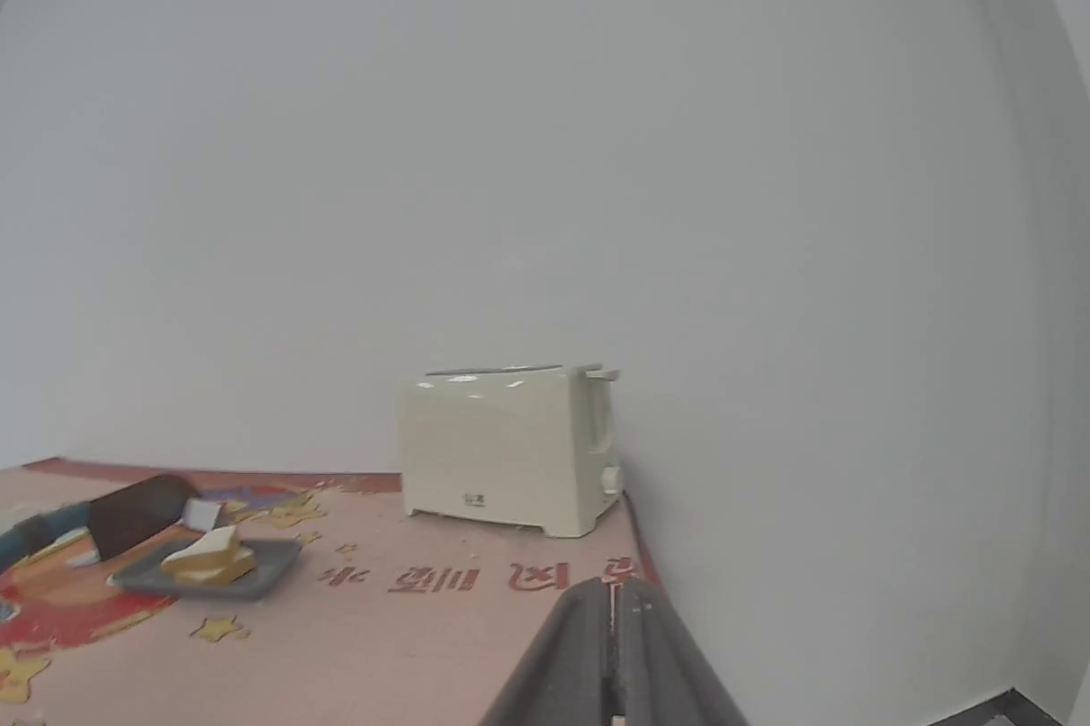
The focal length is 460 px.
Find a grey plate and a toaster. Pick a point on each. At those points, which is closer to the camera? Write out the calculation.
Grey plate: at (272, 555), depth ≈ 34.2 cm
Toaster: at (518, 444), depth ≈ 42.9 cm
Comparison: 34.2 < 42.9
Closer: grey plate
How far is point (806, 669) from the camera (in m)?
0.688
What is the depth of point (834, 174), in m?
0.684
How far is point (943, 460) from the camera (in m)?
0.692
